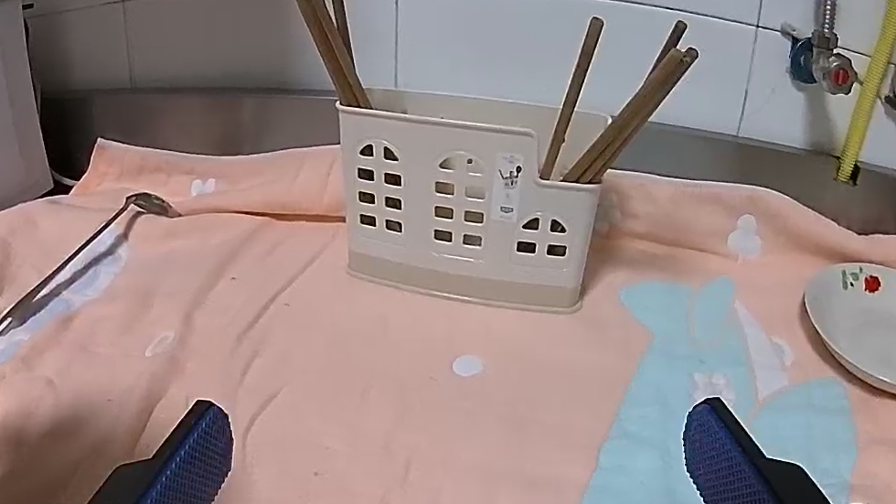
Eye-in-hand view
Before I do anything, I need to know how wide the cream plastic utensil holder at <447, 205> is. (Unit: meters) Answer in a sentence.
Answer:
The physical width of the cream plastic utensil holder at <447, 205> comes out to 0.186 m.
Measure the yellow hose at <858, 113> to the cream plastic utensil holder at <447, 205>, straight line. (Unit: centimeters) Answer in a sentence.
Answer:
The cream plastic utensil holder at <447, 205> lies at a distance from the yellow hose at <858, 113> of about 40.4 cm.
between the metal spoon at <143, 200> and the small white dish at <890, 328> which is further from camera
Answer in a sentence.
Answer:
Out of the metal spoon at <143, 200> and the small white dish at <890, 328>, the one further from the camera is the metal spoon.
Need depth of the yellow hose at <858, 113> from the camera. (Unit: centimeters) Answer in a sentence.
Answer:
In camera coordinates, the yellow hose at <858, 113> has a depth of 42.6 cm.
